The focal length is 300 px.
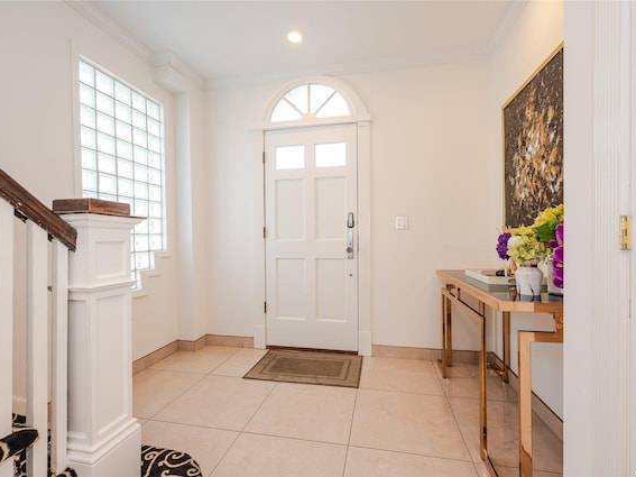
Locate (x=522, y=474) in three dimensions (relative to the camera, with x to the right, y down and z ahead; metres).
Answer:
(0.76, 0.88, 1.11)

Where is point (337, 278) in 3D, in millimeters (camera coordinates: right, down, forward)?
(183, 387, 2857)

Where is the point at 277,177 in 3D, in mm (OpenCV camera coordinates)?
(-400, -599, 2939)

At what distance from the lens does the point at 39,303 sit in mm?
1016

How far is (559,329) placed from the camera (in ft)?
3.85

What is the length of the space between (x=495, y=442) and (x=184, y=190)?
3042mm

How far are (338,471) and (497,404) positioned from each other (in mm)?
1212

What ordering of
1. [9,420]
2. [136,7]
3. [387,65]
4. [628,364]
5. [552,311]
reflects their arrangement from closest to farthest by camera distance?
[628,364]
[9,420]
[552,311]
[136,7]
[387,65]

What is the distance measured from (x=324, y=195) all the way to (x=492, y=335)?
191 centimetres

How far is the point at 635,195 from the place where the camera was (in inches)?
28.5

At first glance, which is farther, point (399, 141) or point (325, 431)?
point (399, 141)

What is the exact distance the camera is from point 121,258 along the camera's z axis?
1241 millimetres

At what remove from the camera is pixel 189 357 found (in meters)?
2.78

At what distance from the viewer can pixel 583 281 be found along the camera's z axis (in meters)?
0.86

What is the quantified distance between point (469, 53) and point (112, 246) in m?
2.99

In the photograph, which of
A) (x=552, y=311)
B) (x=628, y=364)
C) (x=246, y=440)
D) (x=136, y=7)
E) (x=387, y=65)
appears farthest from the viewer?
(x=387, y=65)

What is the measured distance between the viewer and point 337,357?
276 centimetres

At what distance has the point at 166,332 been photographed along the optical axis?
2.80m

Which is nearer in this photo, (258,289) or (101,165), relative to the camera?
(101,165)

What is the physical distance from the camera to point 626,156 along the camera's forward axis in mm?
741

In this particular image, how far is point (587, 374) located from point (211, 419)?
186cm

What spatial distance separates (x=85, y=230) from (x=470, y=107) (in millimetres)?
2868

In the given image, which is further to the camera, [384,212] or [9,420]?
[384,212]
